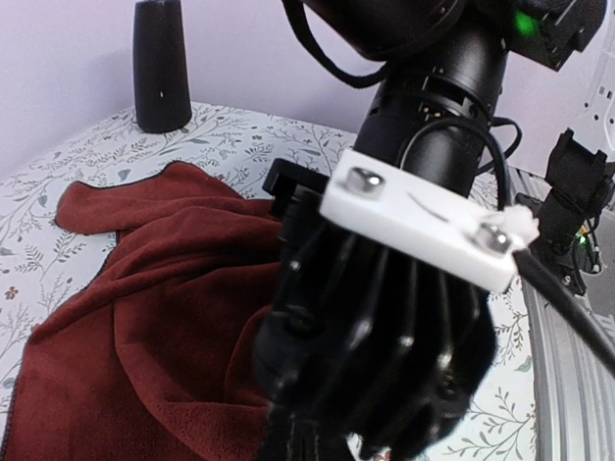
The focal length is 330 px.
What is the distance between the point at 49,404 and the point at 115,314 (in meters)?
0.089

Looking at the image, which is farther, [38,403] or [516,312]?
[516,312]

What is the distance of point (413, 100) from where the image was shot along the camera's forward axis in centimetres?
12.2

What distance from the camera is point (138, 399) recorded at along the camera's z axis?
188mm

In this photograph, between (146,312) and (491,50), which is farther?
(146,312)

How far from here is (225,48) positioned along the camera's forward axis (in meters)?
0.575

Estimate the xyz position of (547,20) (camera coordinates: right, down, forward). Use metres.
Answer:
(0.102, -0.088, 0.096)

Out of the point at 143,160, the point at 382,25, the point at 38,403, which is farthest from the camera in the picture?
the point at 143,160

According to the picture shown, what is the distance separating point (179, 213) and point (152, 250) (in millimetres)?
45

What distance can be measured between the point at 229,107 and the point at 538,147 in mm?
588

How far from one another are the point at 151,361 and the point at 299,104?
52.6cm

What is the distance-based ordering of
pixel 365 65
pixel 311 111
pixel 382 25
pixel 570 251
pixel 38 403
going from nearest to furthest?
pixel 382 25, pixel 38 403, pixel 570 251, pixel 365 65, pixel 311 111

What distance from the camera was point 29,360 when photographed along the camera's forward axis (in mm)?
180

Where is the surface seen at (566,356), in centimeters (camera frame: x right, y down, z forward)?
(24.9, 12.1, 24.0)

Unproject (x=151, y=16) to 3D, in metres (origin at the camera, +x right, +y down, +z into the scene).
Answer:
(-0.220, -0.304, 0.372)

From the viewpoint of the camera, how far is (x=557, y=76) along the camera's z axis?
0.420 m

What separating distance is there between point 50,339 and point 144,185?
0.708ft

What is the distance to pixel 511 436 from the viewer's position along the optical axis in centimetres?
18.6

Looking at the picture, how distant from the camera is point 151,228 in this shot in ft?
0.903

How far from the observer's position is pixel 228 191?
0.369 metres

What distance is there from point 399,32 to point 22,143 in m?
0.579

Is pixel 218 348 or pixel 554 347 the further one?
pixel 554 347

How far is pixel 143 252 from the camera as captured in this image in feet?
0.813
